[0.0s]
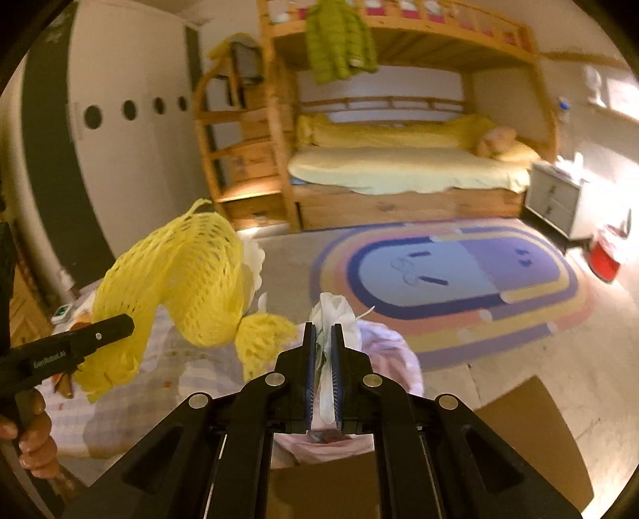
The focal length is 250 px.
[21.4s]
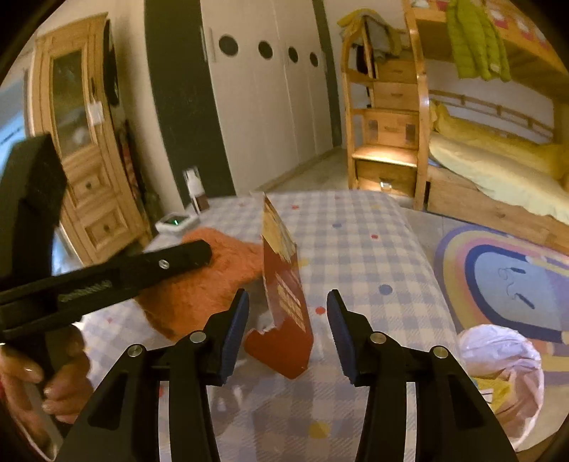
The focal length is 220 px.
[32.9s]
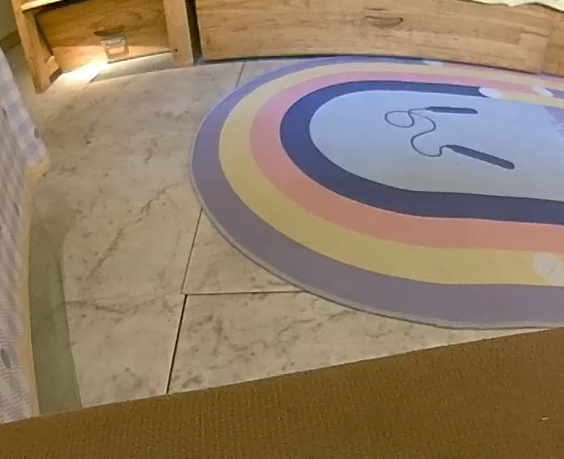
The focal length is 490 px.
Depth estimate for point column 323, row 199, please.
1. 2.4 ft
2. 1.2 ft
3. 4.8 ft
1.

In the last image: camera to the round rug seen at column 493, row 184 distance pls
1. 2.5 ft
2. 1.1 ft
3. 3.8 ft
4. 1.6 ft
1.

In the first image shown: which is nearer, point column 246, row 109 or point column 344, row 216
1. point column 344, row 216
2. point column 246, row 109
1.

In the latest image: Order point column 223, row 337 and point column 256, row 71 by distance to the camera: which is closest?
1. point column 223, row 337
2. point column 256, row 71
1.

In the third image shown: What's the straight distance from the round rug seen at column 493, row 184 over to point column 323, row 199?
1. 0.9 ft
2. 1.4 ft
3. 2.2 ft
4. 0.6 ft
1.

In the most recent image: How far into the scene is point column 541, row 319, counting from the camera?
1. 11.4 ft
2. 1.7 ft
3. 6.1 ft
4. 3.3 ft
2.

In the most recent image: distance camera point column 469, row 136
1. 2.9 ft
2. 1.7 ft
1.

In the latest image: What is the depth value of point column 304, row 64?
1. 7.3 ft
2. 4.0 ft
2.

